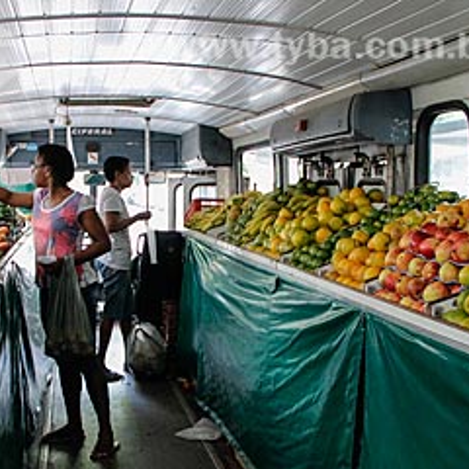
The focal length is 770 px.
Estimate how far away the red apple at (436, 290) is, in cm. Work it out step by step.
Opposite edges: (421, 296), (449, 286)
True size: about 11.6 cm
Size in pixels = sqrt((449 - 421)^2 + (296 - 286)^2) = 30 px
Distance = focal length * true size / size in pixels = 770 * 11.6 / 30 = 297.7 cm
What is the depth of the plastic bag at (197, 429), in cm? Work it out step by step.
Opposite edges: (175, 433), (221, 432)
True size: about 33.7 cm
Size in pixels = sqrt((221 - 175)^2 + (433 - 432)^2) = 46 px
Distance = focal length * true size / size in pixels = 770 * 33.7 / 46 = 564.1 cm
